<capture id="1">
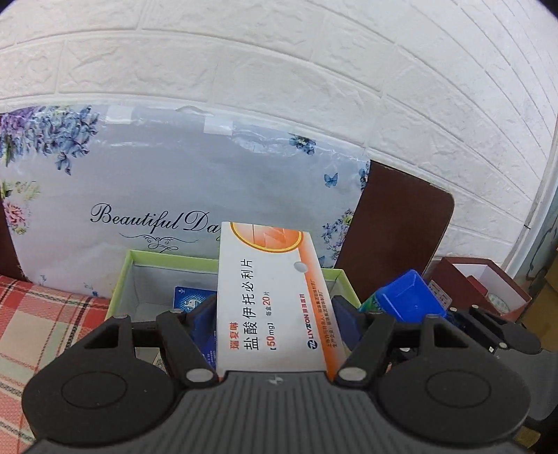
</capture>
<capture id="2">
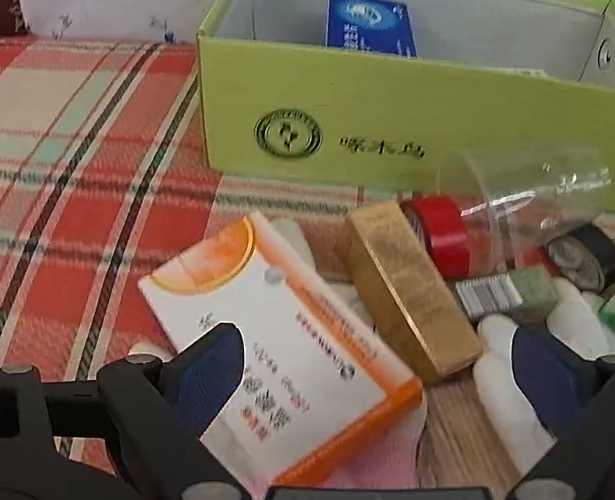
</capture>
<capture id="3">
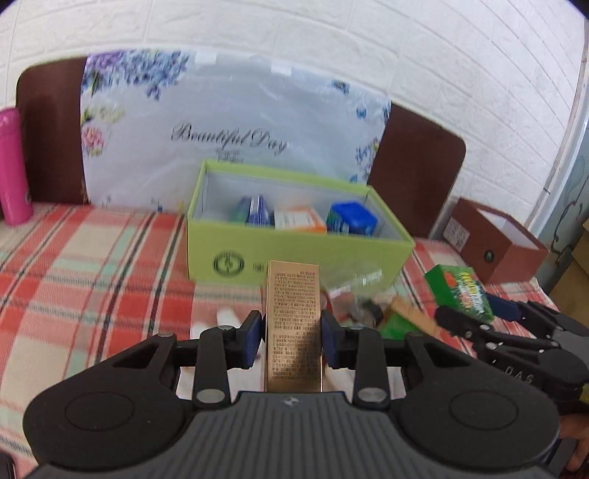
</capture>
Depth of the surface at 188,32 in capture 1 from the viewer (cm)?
19.6 centimeters
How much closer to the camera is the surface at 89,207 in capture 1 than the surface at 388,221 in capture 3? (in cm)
14.6 centimeters
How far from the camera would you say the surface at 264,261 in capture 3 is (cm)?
30.3 centimeters
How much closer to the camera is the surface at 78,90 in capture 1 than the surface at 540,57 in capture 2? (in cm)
20.5 centimeters
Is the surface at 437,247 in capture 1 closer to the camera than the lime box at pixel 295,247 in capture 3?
no
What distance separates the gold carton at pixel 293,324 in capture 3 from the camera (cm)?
13.0 centimeters
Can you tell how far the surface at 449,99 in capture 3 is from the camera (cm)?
40.0 centimeters
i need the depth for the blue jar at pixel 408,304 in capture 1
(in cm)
17.1 centimeters
